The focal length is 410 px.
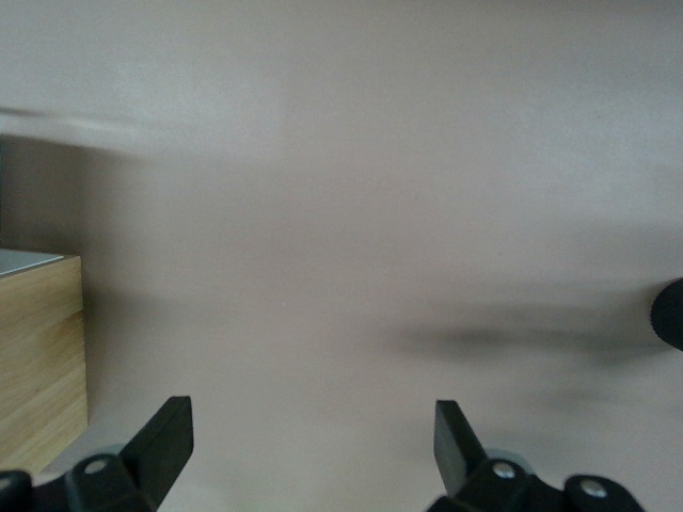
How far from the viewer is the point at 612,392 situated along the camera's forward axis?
553 millimetres

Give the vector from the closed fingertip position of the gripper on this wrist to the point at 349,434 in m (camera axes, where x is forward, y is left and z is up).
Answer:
(0.419, -0.018, -0.191)

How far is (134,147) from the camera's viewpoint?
0.51 m

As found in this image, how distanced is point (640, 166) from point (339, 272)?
39.0 centimetres

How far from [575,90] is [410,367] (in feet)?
1.31

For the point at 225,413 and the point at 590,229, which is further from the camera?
the point at 225,413

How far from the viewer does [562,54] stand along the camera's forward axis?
475 millimetres

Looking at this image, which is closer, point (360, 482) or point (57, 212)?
point (57, 212)

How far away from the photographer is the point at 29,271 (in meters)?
0.46

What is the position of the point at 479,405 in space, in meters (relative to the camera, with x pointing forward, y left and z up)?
(0.565, -0.186, -0.204)

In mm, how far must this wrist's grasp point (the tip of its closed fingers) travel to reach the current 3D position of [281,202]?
386

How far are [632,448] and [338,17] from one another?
0.69 meters

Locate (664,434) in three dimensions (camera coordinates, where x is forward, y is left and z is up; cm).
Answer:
(56.2, -43.9, -24.3)

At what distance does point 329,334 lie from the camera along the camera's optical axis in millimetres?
554

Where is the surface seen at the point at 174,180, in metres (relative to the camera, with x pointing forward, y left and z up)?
(0.521, 0.215, 0.097)

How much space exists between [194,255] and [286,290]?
128mm

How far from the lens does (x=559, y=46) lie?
0.47m

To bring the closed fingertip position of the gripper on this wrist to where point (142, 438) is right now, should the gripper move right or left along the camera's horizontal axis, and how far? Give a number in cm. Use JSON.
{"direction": "left", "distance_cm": 4.9}

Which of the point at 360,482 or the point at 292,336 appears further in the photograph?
the point at 360,482

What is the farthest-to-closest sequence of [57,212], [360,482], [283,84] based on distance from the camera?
[360,482], [57,212], [283,84]

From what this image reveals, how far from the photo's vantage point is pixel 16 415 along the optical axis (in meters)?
0.46

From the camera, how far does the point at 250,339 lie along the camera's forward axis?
1.837 ft

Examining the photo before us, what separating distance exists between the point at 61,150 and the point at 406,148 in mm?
434

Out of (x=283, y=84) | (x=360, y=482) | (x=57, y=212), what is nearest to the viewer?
(x=283, y=84)

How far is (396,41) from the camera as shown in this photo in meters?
0.48

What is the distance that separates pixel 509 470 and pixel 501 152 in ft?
1.51

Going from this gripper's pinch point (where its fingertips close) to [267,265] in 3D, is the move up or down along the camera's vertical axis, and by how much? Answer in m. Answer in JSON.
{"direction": "up", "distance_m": 0.050}
